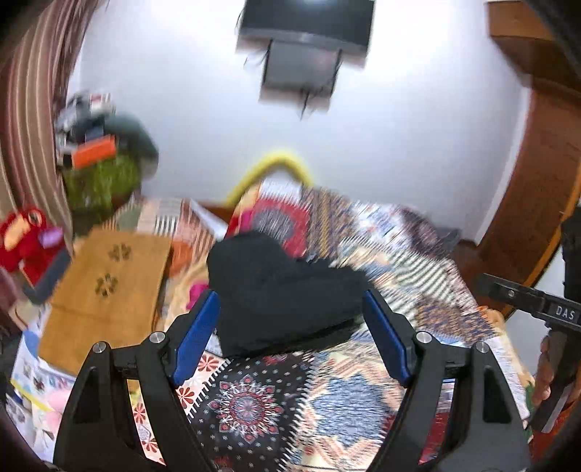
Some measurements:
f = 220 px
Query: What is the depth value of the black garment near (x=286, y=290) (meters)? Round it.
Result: The black garment near (x=286, y=290) sits about 0.36 meters away.
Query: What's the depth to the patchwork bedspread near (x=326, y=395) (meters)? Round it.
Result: 0.28 meters.
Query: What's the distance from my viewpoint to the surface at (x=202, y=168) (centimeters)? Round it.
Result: Roughly 135 centimeters.
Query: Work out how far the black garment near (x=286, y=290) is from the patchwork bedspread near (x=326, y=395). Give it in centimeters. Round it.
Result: Close to 19 centimeters.
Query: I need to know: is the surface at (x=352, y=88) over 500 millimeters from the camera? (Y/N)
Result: Y
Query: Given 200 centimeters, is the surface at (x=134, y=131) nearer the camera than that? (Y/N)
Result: Y
